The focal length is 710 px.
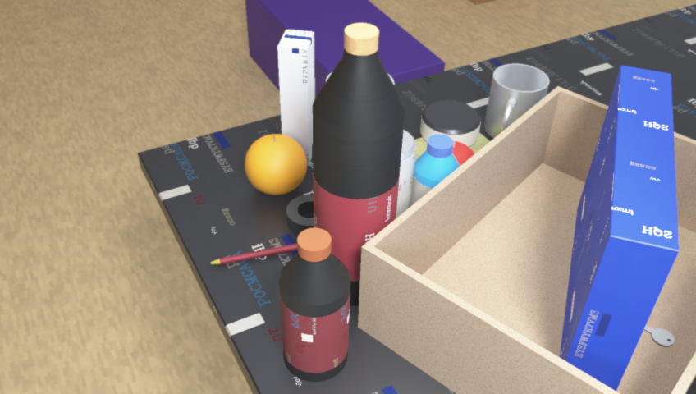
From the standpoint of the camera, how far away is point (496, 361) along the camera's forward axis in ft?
2.101

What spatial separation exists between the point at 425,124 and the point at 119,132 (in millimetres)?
1648

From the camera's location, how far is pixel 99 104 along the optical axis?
2529 millimetres

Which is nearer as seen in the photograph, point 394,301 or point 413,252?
point 394,301

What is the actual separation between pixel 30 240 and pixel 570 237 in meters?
1.612

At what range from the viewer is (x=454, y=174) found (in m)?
0.782

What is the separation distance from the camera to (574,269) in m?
0.791

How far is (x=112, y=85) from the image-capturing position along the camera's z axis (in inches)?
103.42

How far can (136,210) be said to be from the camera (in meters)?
2.104

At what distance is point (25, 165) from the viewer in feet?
7.401

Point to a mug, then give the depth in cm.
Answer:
(512, 100), 97.9 cm

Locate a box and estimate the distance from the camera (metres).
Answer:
(297, 87), 0.906 metres

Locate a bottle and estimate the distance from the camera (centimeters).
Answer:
(356,150), 65.4 centimeters

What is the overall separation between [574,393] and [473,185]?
298mm

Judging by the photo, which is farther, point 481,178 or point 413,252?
point 481,178

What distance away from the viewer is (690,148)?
0.841m

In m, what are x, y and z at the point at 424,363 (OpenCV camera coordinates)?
(0.077, 0.167, 0.718)

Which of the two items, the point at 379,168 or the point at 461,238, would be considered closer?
the point at 379,168

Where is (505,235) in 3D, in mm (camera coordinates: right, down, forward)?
(195, 47, 881)

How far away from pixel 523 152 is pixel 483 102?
22.5 centimetres
